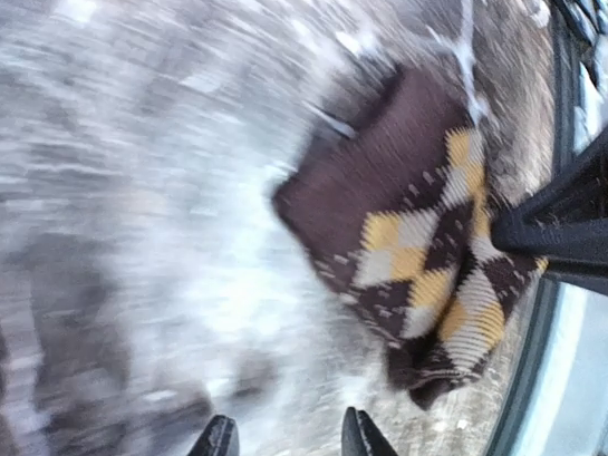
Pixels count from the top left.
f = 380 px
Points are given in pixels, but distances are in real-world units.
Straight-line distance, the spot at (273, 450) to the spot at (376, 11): 6 in.
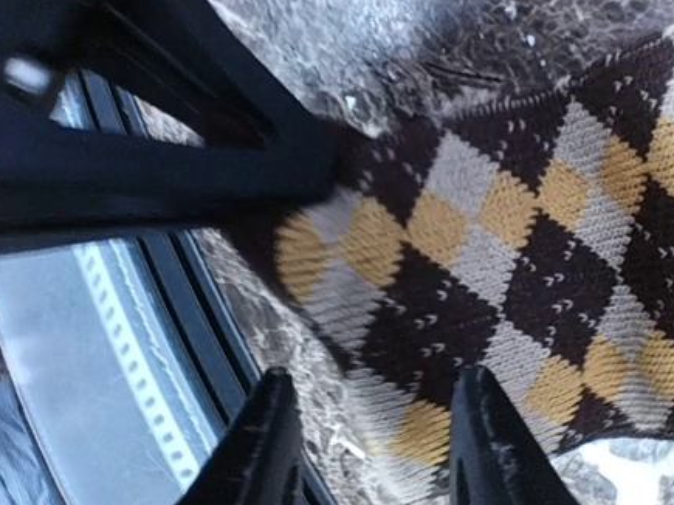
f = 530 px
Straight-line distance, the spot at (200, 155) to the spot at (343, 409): 5 in.
